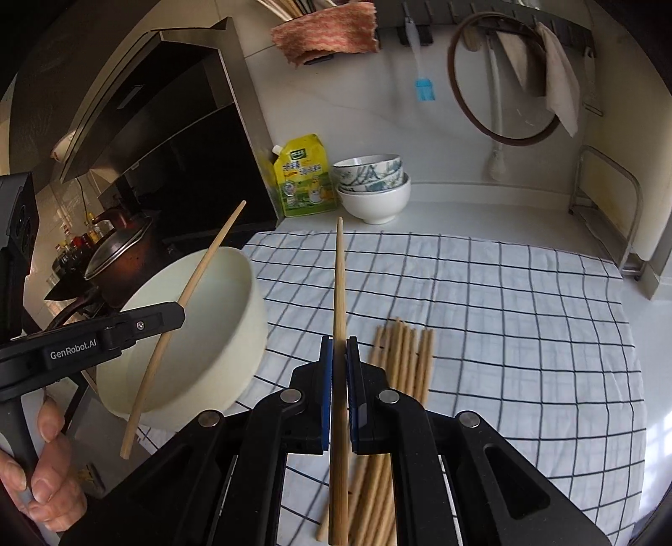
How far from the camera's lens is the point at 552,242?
0.323 meters

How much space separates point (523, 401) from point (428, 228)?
0.319 m

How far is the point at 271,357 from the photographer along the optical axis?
0.966ft

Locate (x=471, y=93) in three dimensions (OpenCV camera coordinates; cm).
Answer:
(23.8, -34.4, 31.8)

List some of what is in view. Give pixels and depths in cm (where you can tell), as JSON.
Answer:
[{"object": "basin", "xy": [202, 336], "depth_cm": 31.4}, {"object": "brush", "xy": [424, 88], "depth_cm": 30.1}, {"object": "metal rack", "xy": [609, 219]}]

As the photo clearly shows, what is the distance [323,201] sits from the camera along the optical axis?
1.748ft

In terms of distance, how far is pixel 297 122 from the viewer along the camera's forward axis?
45.5 centimetres

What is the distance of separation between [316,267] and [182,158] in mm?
449

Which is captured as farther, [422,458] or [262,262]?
[262,262]

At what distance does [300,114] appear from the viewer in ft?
1.451

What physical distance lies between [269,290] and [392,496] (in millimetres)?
322

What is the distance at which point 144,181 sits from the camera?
56.5 centimetres

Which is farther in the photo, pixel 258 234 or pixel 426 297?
pixel 258 234

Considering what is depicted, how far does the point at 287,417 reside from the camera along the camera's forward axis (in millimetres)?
68

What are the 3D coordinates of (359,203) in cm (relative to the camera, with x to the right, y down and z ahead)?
(3.6, -13.7, 41.0)

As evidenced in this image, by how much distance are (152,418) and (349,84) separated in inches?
22.78

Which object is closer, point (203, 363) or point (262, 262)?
point (203, 363)

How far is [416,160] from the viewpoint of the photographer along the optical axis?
44.9 centimetres
